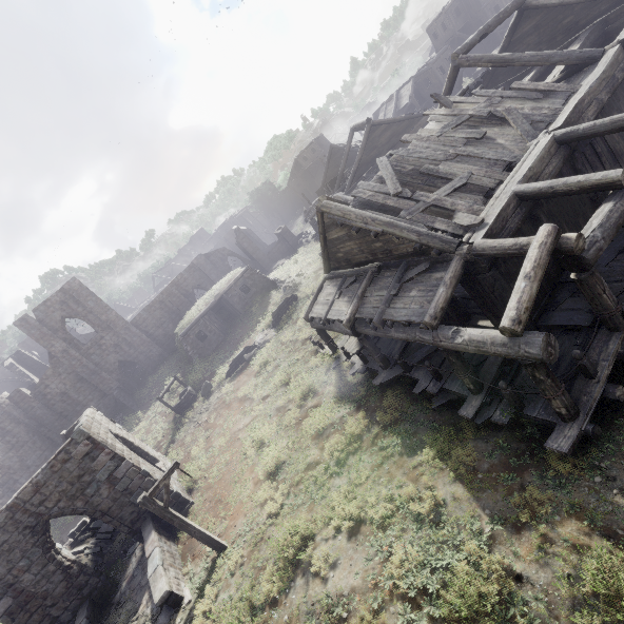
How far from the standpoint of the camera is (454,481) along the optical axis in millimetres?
8044

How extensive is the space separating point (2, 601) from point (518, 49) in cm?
3148

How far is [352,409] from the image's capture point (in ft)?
43.5

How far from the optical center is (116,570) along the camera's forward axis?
565 inches

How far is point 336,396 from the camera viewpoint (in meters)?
14.7

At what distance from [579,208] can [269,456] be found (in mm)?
13851

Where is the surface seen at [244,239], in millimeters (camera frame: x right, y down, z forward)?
(-7717, -8188, 38706)

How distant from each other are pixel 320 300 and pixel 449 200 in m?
7.57

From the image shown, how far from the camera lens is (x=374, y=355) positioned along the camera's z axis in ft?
42.9

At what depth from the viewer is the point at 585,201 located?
10314 millimetres

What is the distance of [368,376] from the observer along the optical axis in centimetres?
1436

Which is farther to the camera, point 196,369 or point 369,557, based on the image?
point 196,369

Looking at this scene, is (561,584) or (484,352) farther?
(484,352)

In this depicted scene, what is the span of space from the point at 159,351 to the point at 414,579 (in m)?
31.7

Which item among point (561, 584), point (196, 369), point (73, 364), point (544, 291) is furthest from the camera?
point (73, 364)

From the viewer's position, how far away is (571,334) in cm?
863

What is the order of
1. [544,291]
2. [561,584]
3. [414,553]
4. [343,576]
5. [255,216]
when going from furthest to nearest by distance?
[255,216]
[544,291]
[343,576]
[414,553]
[561,584]

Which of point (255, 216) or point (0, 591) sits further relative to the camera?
point (255, 216)

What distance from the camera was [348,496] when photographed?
9.74 meters

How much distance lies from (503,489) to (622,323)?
4525 millimetres

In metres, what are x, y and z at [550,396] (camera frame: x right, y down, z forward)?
(5.03, 1.79, 6.99)

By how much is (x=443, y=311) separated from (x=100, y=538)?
1953cm

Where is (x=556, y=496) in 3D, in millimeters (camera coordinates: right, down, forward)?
(4824, 3658, 6520)
